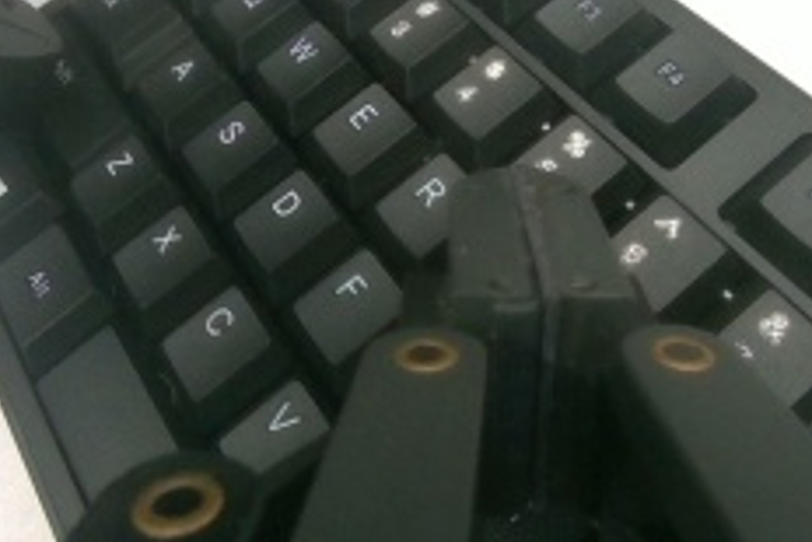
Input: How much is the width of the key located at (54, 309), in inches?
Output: About 0.6 in.
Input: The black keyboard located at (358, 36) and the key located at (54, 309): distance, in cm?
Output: About 6.8 cm.
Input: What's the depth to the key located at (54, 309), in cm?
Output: About 12.3 cm.
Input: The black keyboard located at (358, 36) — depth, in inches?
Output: About 5.4 in.
